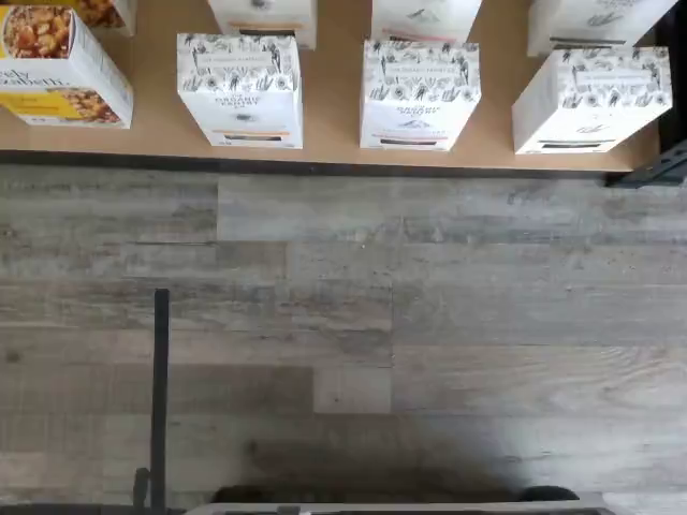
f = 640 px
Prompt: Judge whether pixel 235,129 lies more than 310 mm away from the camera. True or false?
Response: True

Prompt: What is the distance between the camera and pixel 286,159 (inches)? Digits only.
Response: 33.4

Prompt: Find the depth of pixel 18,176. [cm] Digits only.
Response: 90.9

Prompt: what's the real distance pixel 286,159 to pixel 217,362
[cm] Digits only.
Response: 28.9

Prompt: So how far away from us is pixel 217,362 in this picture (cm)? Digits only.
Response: 88.1

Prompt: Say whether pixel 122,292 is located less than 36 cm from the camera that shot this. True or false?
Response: False

